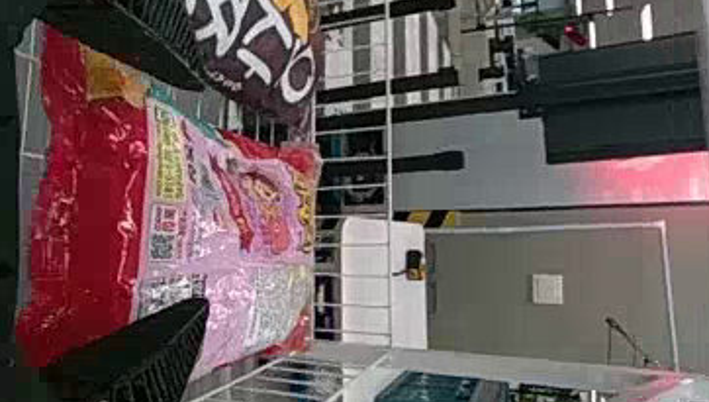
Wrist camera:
Pixel <292, 22> is at a depth of 30.0cm.
Taking depth into account, pixel <247, 279> and pixel <292, 273> are 6.3cm apart.
A string stretched from pixel <343, 359> to pixel <621, 124> would measure 115.7cm.
Taking depth into account, pixel <635, 391> and pixel <292, 22> are 33.0cm apart.
Relative to the camera, pixel <621, 124> sits at a depth of 116.1cm.
Of pixel <292, 273> and pixel <653, 85>, nearest the camera position is pixel <292, 273>.
The z-distance from the camera to pixel <247, 279> is 25.9cm.
The camera's distance to pixel <343, 359> comes out to 37.2cm.
